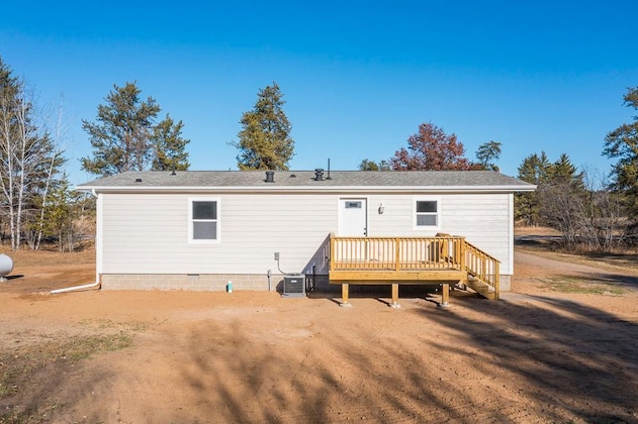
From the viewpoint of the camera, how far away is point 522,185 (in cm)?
1101

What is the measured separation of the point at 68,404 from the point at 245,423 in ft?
6.84

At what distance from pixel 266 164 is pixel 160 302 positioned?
777 inches

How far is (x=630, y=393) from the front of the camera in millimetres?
4814

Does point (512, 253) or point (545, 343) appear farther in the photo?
point (512, 253)

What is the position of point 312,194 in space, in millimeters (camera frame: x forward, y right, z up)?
(11398, -171, 511)

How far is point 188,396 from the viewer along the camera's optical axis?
16.0 ft

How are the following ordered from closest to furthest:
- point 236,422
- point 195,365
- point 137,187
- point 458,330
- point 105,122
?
point 236,422, point 195,365, point 458,330, point 137,187, point 105,122

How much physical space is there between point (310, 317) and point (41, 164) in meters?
23.6

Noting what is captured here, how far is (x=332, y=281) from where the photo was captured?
9737 millimetres

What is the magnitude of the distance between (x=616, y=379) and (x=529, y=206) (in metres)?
45.4

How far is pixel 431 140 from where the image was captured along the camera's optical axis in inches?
1291

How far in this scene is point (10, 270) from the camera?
13.2m

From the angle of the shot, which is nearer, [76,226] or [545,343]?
[545,343]

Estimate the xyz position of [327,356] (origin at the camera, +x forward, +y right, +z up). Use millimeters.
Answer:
(6330, 132, -2326)

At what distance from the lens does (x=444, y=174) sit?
42.6ft

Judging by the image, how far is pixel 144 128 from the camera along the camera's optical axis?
108 ft

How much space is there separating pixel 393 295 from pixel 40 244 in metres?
24.2

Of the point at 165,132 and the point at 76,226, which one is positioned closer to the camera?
the point at 76,226

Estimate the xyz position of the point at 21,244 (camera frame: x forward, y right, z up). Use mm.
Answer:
(24161, -18135, -2006)

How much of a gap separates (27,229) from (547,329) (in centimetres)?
2555

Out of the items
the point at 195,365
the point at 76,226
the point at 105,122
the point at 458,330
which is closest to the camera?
the point at 195,365

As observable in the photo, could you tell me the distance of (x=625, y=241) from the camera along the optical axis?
2375 centimetres
